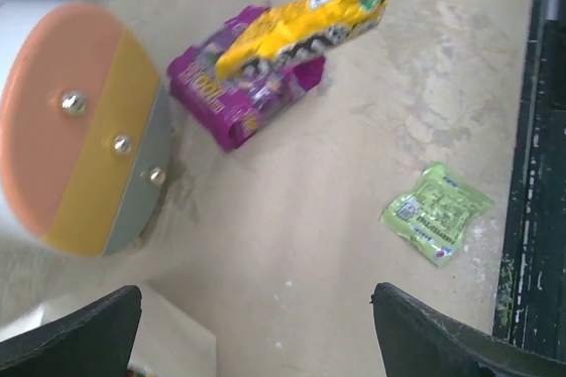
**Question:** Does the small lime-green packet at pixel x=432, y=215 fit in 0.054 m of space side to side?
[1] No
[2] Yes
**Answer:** [1]

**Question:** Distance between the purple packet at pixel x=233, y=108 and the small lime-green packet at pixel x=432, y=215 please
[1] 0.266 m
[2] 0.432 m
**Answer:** [1]

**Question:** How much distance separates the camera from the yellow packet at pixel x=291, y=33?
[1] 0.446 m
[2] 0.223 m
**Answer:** [2]

